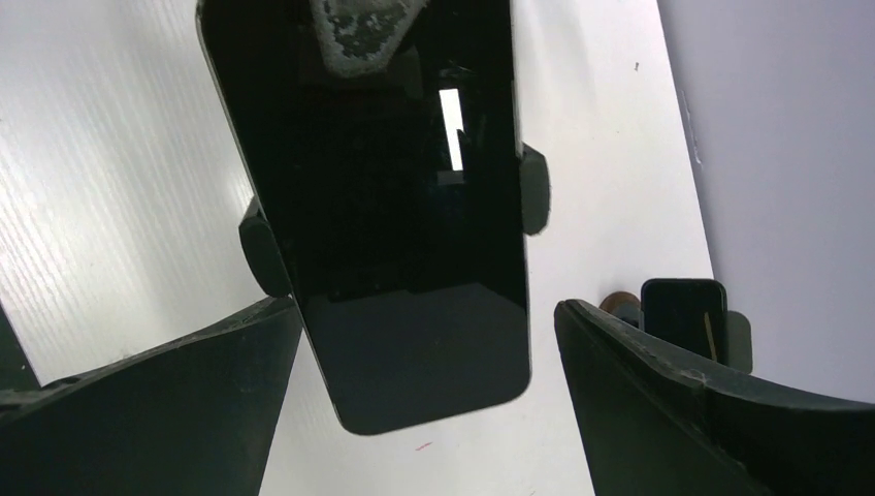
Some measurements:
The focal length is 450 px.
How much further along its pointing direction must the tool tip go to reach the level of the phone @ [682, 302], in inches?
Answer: Close to 6.1 inches.
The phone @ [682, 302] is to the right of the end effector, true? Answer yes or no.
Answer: Yes
